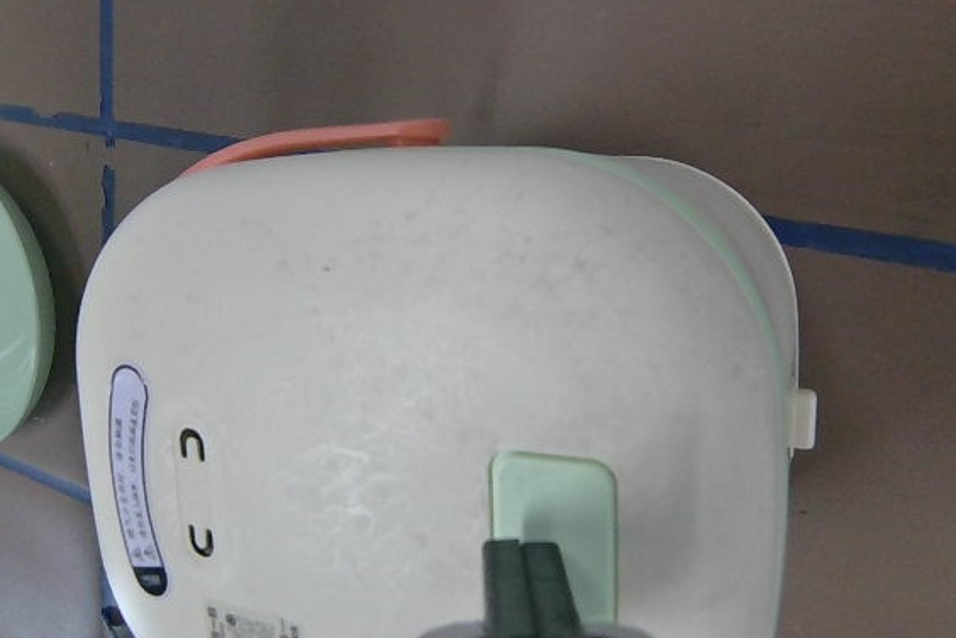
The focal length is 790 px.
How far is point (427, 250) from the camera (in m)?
0.160
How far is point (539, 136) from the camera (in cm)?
33.6
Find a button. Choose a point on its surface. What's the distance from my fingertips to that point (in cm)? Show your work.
Where the fingertips would meet: at (520, 589), depth ≈ 16.0 cm
Button: at (561, 501), depth ≈ 15.5 cm
Ahead = object depth - fingertip depth = 15.5 - 16.0 = -0.5 cm
Right of the fingertips ≈ 0.8 cm
Down from the fingertips ≈ -1.9 cm
Total distance = √(ahead² + right² + down²) = √((-0.5)² + 0.8² + (-1.9)²) = 2.1 cm
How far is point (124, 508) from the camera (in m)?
0.208
